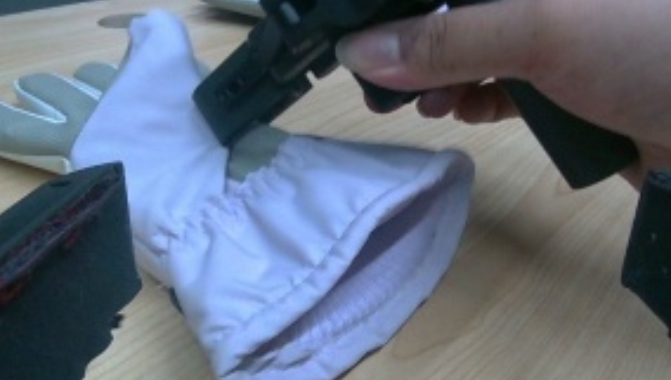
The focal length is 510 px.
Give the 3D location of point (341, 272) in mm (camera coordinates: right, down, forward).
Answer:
(2, 23, 146)

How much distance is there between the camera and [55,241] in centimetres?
7.1

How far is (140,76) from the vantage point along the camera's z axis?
0.219m

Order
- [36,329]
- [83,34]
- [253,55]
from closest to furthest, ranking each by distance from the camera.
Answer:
[36,329], [253,55], [83,34]

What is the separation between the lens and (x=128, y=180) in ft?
0.603

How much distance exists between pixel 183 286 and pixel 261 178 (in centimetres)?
4.8

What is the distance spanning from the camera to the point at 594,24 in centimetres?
12.2

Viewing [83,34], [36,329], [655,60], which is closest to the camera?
[36,329]

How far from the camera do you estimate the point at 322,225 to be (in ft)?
0.514

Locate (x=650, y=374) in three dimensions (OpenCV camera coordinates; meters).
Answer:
(0.099, 0.058, 0.163)

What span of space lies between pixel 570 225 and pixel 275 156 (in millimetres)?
134

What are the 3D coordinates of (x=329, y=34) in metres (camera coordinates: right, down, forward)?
(-0.002, -0.049, 0.158)

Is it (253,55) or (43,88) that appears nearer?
(253,55)

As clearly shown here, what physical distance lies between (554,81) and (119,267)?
0.112m

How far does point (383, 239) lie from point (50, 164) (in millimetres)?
155

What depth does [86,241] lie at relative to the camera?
0.079 m

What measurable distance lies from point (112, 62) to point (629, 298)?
350 millimetres

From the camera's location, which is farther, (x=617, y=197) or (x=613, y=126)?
(x=617, y=197)

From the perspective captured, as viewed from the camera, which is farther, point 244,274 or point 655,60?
point 244,274

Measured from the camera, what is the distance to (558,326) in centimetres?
17.8

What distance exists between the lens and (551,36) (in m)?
0.127

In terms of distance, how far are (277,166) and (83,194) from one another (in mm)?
102

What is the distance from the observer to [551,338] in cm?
17.3
